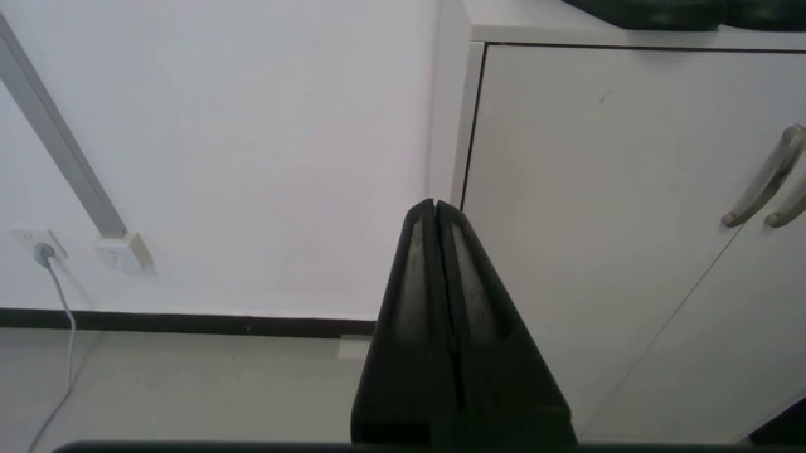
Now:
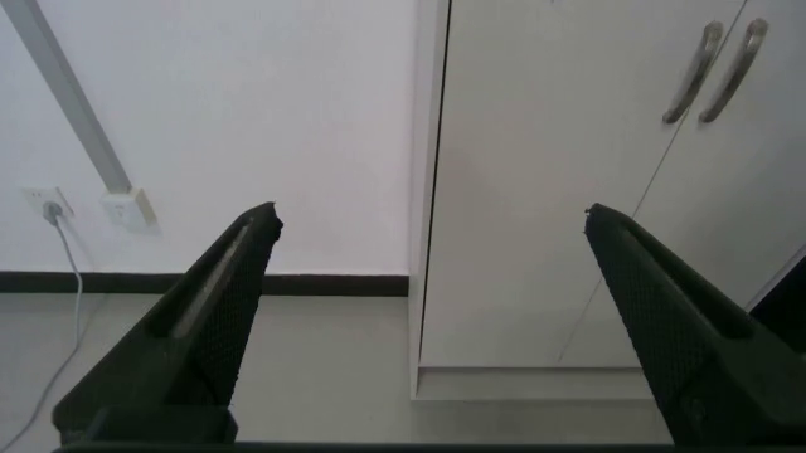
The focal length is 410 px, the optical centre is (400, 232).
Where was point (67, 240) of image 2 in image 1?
[59, 281]
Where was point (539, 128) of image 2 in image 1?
[576, 230]
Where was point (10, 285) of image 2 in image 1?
[3, 320]
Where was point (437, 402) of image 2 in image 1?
out of view
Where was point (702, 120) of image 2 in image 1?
[769, 224]
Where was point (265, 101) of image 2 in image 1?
[266, 150]
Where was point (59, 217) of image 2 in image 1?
[52, 258]
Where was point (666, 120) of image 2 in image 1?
[727, 223]
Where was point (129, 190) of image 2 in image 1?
[123, 235]
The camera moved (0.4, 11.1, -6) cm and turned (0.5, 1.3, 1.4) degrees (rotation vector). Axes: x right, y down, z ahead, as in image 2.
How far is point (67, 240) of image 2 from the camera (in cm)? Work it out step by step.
In image 1: (59, 281)
Lens distortion: small
Without the rotation = (59, 281) rotated by (-0.5, -1.3, -1.4) degrees = (44, 294)
Disparity in y = 294 - 240 = 54 px
Pixels from centre = 294 - 232 = 62 px
Depth = (focal length * move down - pixels from centre * move ahead) / disparity = (410 * 11.1 - 62 * (-6)) / 54 = (4551 - (-372)) / 54 = 4923 / 54 = 91.2 cm
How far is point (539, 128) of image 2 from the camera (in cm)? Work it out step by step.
In image 1: (576, 230)
Lens distortion: small
Without the rotation = (576, 230) rotated by (-0.5, -1.3, -1.4) degrees = (565, 229)
Disparity in y = 229 - 128 = 101 px
Pixels from centre = 229 - 232 = -3 px
Depth = (focal length * move down - pixels from centre * move ahead) / disparity = (410 * 11.1 - (-3) * (-6)) / 101 = (4551 - 18) / 101 = 4533 / 101 = 44.9 cm
